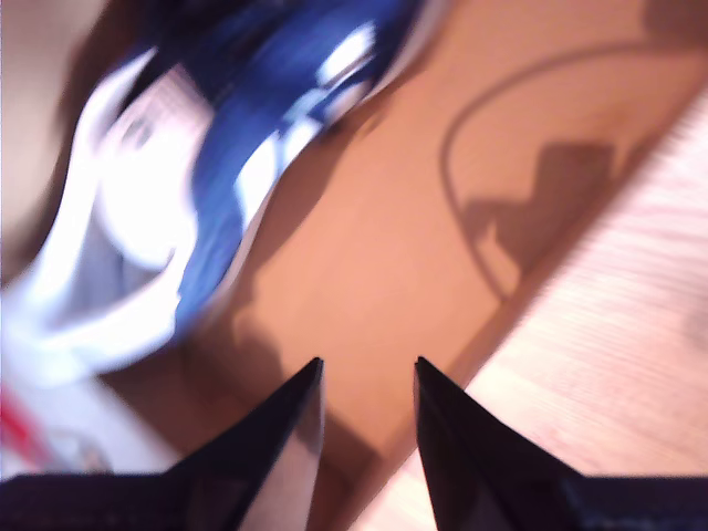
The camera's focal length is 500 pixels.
depth reading for the blue shoe located at (278, 100):
20.4 cm
point (332, 500) distance to camera:
30.4 cm
point (498, 240) ↔ the blue shoe located at (278, 100) distance:
12.2 cm
point (358, 113) range from camera:
25.2 cm
estimated 3D distance, point (576, 438) to point (579, 268):
8.8 cm
